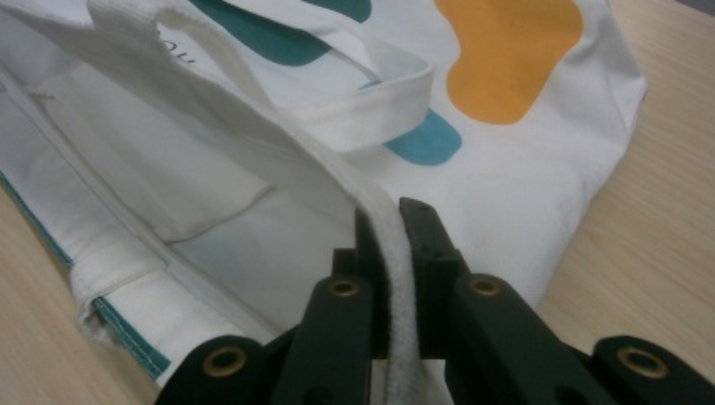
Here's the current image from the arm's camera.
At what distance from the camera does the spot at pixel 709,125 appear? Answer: around 26.7 centimeters
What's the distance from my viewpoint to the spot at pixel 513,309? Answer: around 6.4 centimeters
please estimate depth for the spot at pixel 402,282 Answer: around 8.1 centimeters
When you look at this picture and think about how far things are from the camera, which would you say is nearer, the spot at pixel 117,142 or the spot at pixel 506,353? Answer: the spot at pixel 506,353
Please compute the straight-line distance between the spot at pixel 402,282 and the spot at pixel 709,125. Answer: around 32.0 centimeters
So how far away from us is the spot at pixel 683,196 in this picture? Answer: around 23.0 centimeters
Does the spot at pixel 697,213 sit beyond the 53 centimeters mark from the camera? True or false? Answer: false
